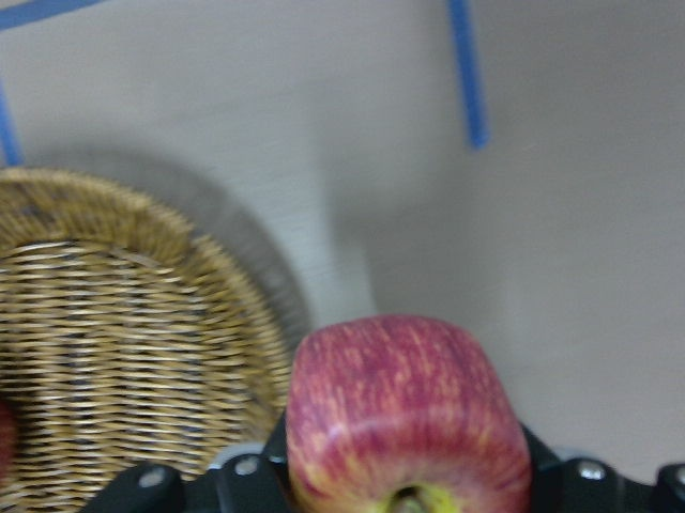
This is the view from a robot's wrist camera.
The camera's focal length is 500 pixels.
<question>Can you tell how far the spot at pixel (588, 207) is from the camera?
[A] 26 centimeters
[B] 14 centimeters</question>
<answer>A</answer>
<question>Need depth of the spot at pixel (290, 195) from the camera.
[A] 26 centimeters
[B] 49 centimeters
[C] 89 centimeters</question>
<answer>A</answer>
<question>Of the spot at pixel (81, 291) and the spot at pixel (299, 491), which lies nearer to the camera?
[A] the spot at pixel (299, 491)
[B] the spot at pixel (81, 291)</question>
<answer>A</answer>
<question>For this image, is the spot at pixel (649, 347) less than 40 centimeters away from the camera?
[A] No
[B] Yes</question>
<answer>B</answer>
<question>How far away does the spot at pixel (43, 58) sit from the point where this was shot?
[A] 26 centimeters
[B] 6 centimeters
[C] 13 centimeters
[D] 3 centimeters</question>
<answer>A</answer>
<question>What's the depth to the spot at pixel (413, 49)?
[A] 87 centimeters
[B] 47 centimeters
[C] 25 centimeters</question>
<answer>C</answer>
